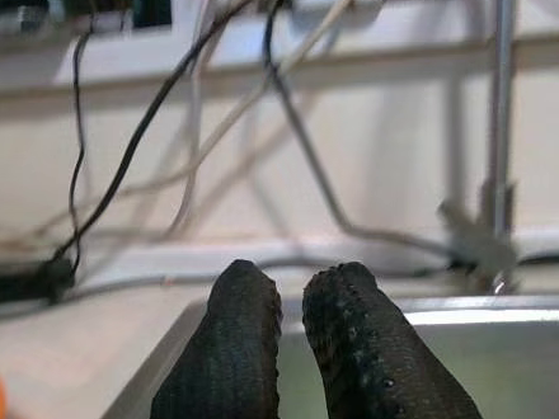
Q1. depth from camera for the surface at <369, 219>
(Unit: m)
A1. 0.484 m

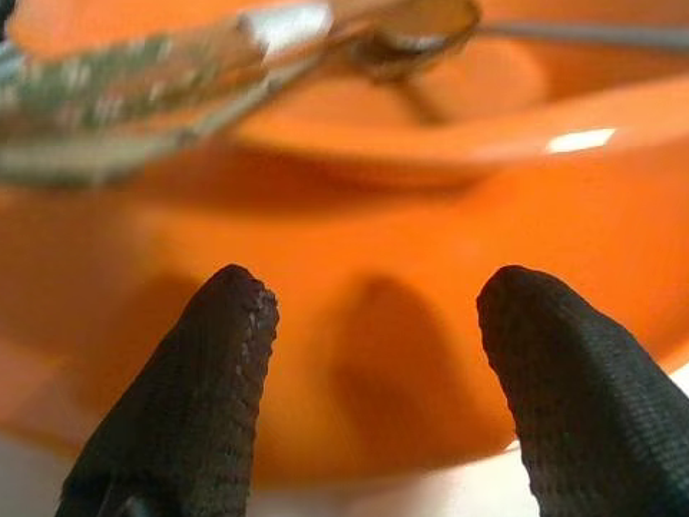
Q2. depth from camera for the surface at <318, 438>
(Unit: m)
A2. 0.106 m

